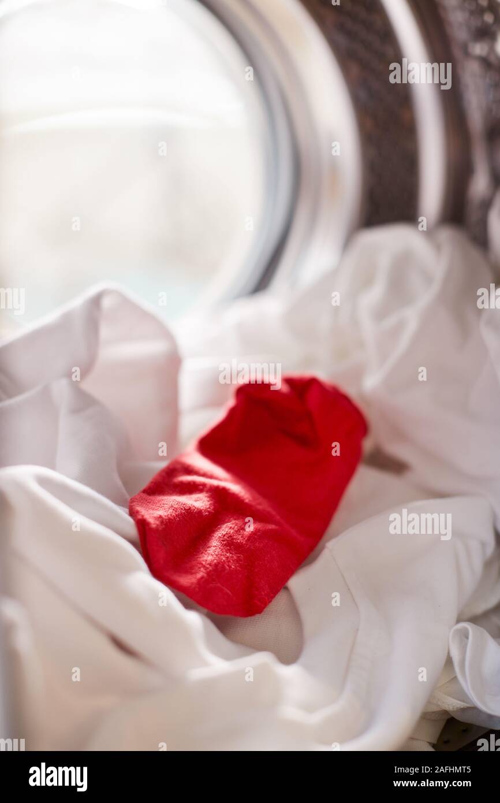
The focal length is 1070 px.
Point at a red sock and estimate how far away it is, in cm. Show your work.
Location: (251, 494)
Opposite edges: (172, 586), (339, 392)
Size in the image = √((339 − 172)² + (586 − 392)²) = 256 px
True size ≈ 14.0 cm
Distance = focal length × true size ÷ size in the image = 1070 × 14.0 ÷ 256 = 58.5 cm
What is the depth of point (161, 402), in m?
0.650
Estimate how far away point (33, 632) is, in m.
0.494
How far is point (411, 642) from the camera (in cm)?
53.5
